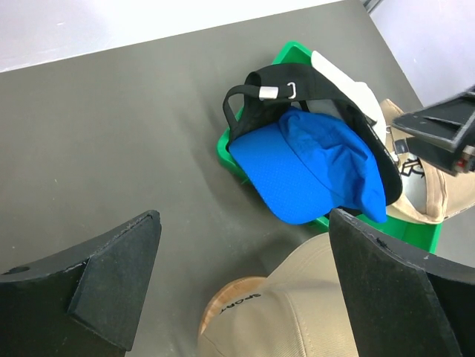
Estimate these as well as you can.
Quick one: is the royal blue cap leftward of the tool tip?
Nope
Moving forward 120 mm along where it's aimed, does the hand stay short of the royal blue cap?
Yep
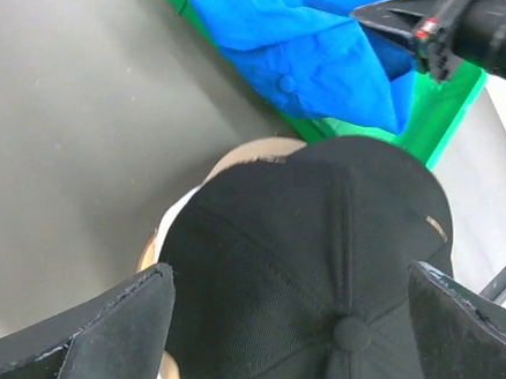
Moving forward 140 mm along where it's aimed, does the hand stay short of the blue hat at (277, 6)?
Yep
